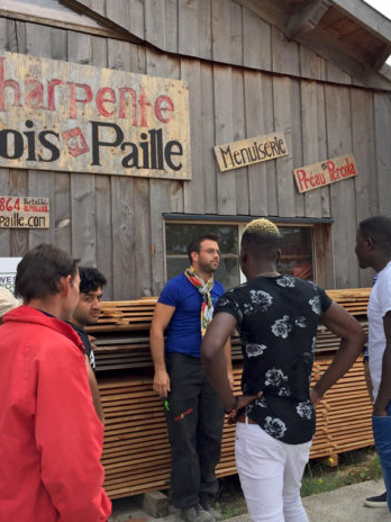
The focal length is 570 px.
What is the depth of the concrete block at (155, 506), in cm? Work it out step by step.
Edges: (142, 504), (169, 504)
Physical size ~ 21.5 cm
Apparent size = 169 - 142 = 27 px
Depth = focal length * physical size / apparent size = 570 * 21.5 / 27 = 453.9 cm
